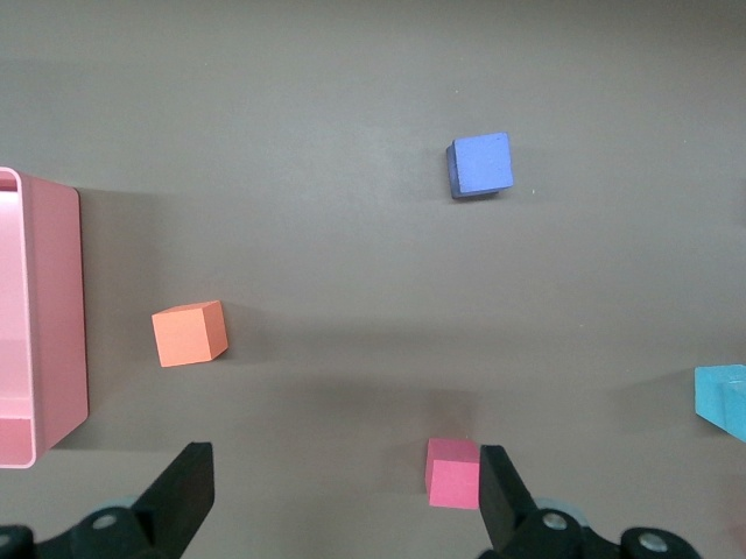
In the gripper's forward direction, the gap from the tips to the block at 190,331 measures 34.6 centimetres.
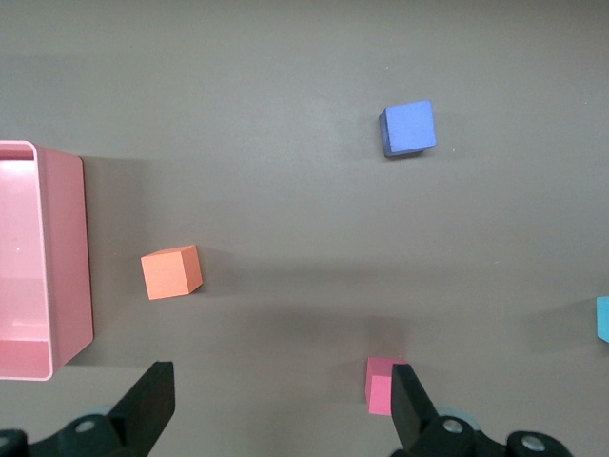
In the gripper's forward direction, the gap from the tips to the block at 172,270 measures 35.0 centimetres.
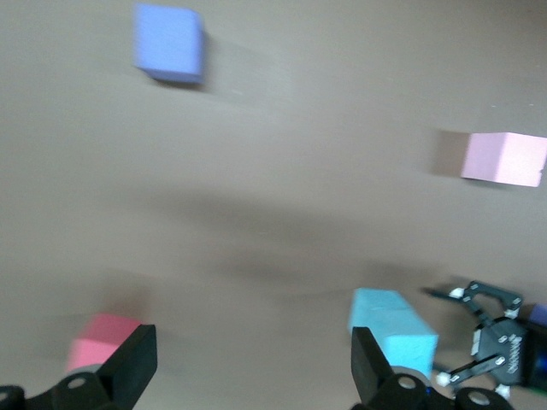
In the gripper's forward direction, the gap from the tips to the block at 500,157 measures 23.5 centimetres.
